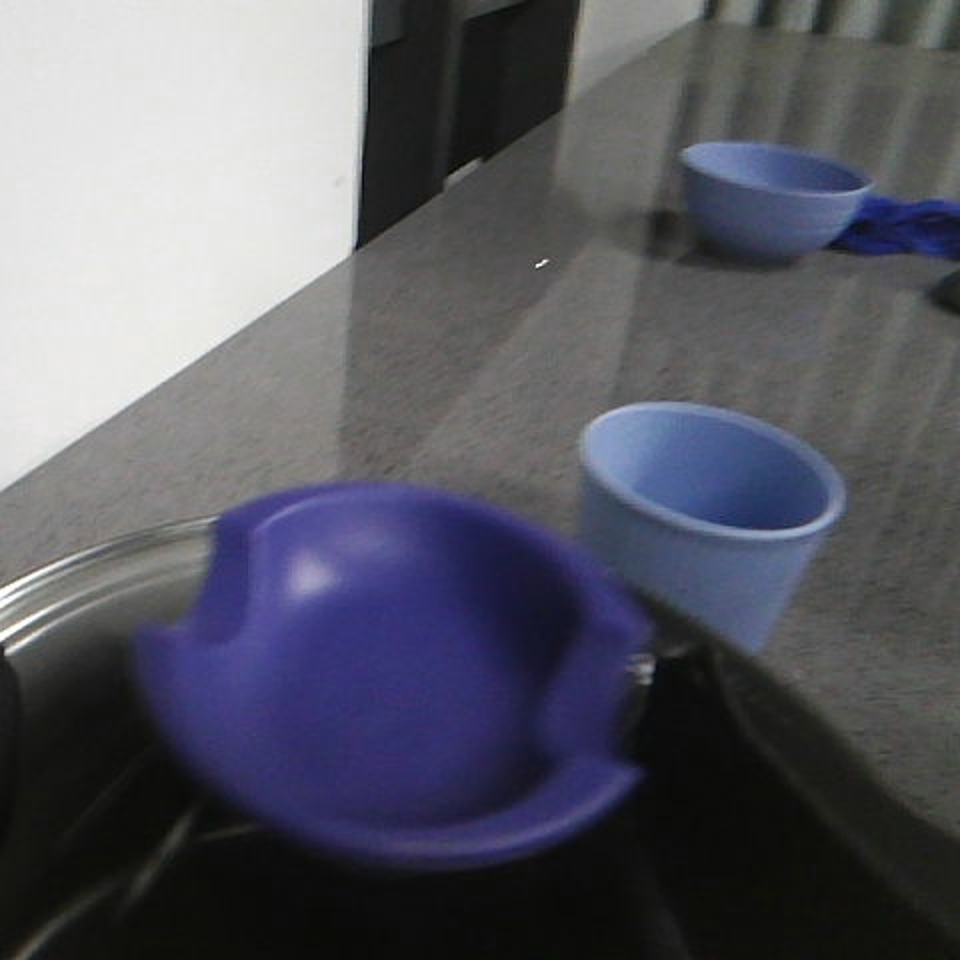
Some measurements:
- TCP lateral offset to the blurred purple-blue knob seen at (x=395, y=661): Right by 0.007 m.
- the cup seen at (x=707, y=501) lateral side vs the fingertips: Right.
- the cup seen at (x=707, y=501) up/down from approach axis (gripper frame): Down by 0.073 m.
